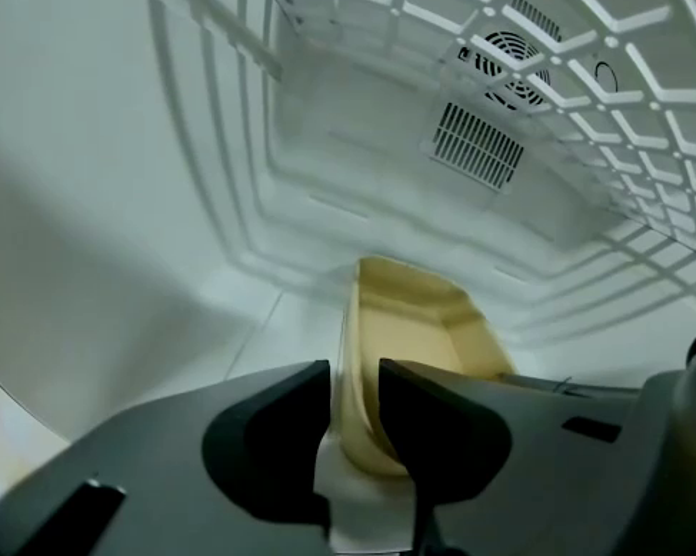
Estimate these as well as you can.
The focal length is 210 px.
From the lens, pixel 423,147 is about 16.0cm away.
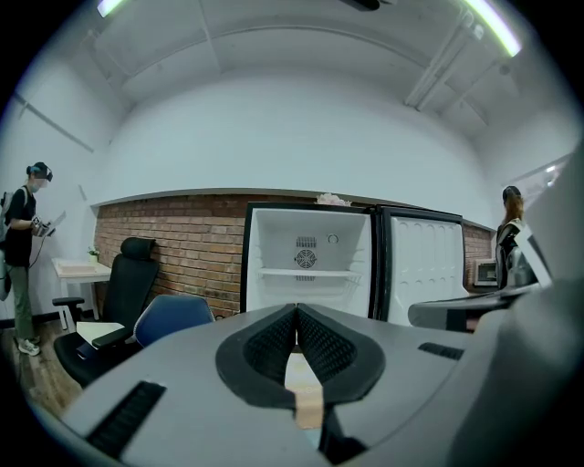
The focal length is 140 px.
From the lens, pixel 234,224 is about 86.8cm away.
